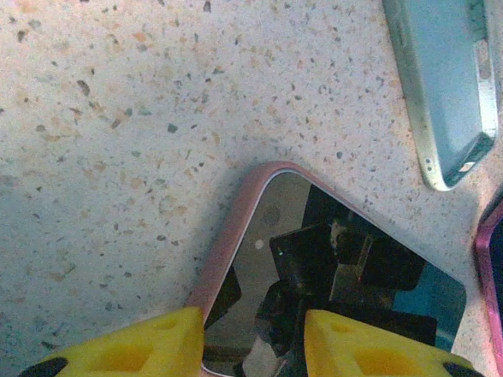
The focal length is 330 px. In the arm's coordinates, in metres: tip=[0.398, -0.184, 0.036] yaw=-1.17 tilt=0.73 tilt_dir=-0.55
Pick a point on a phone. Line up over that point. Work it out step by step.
Phone: pixel (334, 282)
Spot straight below the gripper: (228, 311)
Gap right in the image ≈ 0.044 m
Gap up in the image ≈ 0.003 m
Image right, in the arm's axes = (cos(yaw), sin(yaw)) = (cos(-1.17), sin(-1.17)) = (0.390, -0.921)
Image up, in the arm's axes = (-sin(yaw), cos(yaw)) = (0.921, 0.390)
Move = gap right * image right + gap up * image up = 0.044 * (0.390, -0.921) + 0.003 * (0.921, 0.390) = (0.020, -0.039) m
Goal = tip + move = (0.398, -0.184) + (0.020, -0.039) = (0.418, -0.223) m
Length of the move = sqrt(0.020^2 + (-0.039)^2) = 0.044 m
Lined up before moving (within 0.02 m)? 0.044 >= 0.02, so no
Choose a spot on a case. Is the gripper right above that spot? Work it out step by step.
Case: pixel (444, 85)
Spot straight below the gripper: (228, 311)
Gap right in the image ≈ 0.141 m
Gap up in the image ≈ 0.092 m
Image right, in the arm's axes = (cos(yaw), sin(yaw)) = (cos(-1.17), sin(-1.17)) = (0.390, -0.921)
Image up, in the arm's axes = (-sin(yaw), cos(yaw)) = (0.921, 0.390)
Move = gap right * image right + gap up * image up = 0.141 * (0.390, -0.921) + 0.092 * (0.921, 0.390) = (0.140, -0.094) m
Goal = tip + move = (0.398, -0.184) + (0.140, -0.094) = (0.538, -0.278) m
Length of the move = sqrt(0.140^2 + (-0.094)^2) = 0.169 m
Lined up (within 0.02 m)? 0.169 >= 0.02, so no
